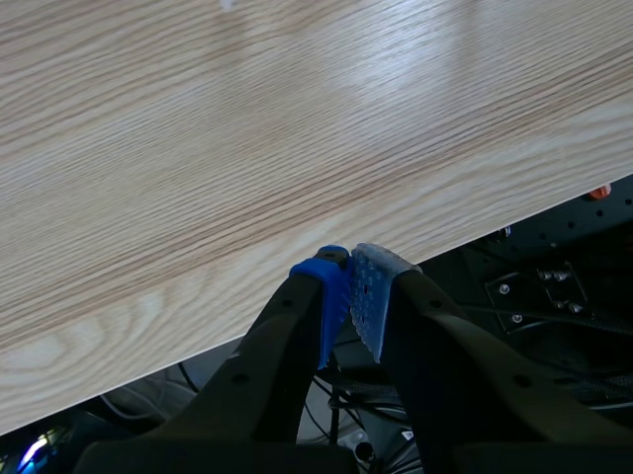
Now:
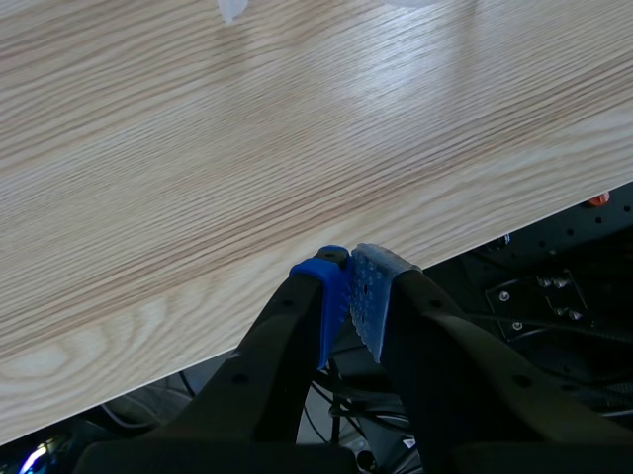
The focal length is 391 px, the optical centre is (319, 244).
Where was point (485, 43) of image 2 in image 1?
[488, 31]
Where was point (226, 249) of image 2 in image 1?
[225, 240]
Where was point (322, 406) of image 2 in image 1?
[322, 398]
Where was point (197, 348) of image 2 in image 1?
[195, 339]
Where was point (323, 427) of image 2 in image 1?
[322, 417]
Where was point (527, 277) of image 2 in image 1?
[527, 270]
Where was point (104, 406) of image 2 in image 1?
[102, 397]
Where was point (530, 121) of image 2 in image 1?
[533, 111]
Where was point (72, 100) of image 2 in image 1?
[68, 88]
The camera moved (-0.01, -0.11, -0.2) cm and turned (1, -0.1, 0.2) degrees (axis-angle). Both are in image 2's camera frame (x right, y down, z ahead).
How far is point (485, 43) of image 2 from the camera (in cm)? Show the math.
Match in image 1: (488, 31)
Lens distortion: small
With the camera's turn undone = (488, 31) rotated by (-1, 0.1, -0.2) degrees = (487, 39)
Disparity in y = 39 - 43 = -4 px, too small to triangulate
Depth by eye ≈ 18.2 cm
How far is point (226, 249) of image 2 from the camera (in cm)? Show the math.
Match in image 1: (225, 240)
Lens distortion: small
With the camera's turn undone = (225, 240) rotated by (-1, 0.1, -0.2) degrees = (226, 247)
Disparity in y = 247 - 249 = -2 px, too small to triangulate
Depth by eye ≈ 18.1 cm
